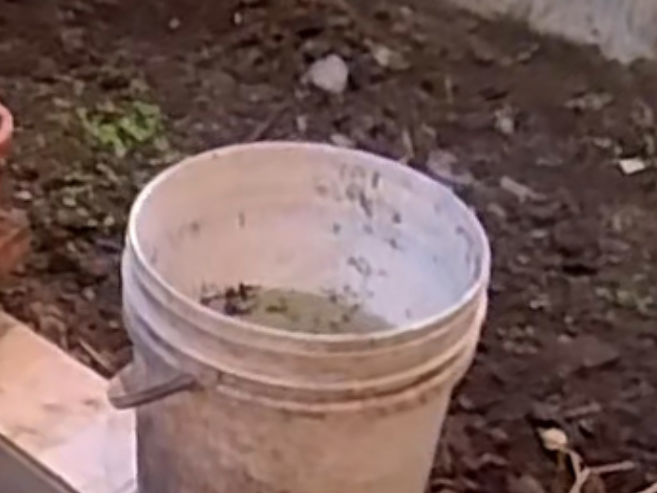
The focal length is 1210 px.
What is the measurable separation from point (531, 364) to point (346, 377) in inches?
25.54

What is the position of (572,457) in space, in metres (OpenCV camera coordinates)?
(0.260, 0.228, 1.352)

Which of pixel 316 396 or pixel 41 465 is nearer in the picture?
pixel 316 396

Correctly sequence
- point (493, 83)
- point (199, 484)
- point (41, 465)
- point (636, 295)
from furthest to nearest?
point (493, 83)
point (636, 295)
point (41, 465)
point (199, 484)

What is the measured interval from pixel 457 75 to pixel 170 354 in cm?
145.3

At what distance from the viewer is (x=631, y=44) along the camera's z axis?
91.37 inches

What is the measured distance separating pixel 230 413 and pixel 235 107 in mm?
1110

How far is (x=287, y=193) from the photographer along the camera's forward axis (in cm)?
116.6

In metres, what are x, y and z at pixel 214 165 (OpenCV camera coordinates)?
(-0.102, -0.073, 1.094)

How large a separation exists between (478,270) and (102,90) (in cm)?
114.7

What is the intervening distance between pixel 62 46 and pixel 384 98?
0.581 metres

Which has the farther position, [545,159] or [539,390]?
[545,159]

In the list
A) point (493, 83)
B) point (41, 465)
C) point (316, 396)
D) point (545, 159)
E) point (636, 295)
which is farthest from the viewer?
point (493, 83)

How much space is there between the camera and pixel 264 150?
1114 mm

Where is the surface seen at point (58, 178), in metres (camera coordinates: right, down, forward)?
(-0.405, -0.103, 1.793)

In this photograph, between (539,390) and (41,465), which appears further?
(539,390)

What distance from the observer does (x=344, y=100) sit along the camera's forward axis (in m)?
2.135

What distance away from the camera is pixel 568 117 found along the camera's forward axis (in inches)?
88.17

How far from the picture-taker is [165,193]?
42.19 inches

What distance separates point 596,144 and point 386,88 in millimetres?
370

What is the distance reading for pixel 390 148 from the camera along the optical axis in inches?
76.04

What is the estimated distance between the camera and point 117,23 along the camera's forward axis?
91.66 inches

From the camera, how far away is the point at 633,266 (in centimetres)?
174.1
